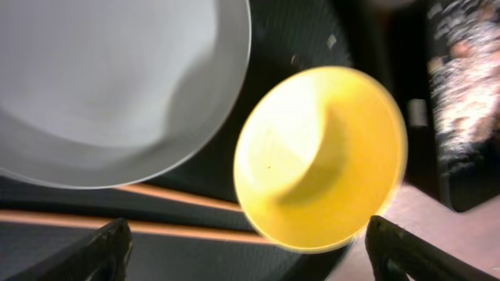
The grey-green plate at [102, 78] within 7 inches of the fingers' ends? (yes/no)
yes
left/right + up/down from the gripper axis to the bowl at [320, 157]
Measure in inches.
2.2 inches right; 1.2 inches down.
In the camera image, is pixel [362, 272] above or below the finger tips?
Below.
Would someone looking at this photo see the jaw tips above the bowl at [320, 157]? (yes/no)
No.
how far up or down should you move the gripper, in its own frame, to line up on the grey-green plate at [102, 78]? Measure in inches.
1.5 inches up.
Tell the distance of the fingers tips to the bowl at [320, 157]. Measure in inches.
4.9 inches.
